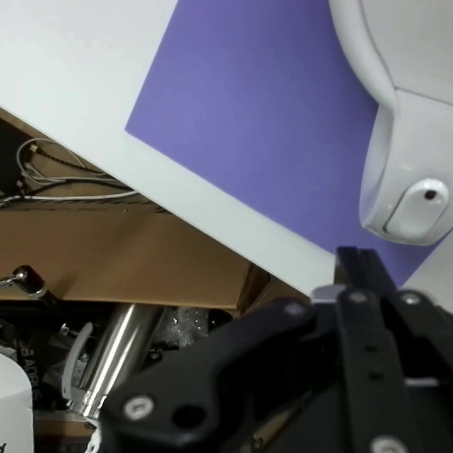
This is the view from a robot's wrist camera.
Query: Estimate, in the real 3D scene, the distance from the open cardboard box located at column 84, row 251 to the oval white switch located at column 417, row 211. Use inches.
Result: 31.8
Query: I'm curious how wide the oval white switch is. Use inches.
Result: 0.6
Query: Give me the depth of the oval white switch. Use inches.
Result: 6.8
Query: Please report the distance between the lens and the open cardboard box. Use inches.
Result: 34.1
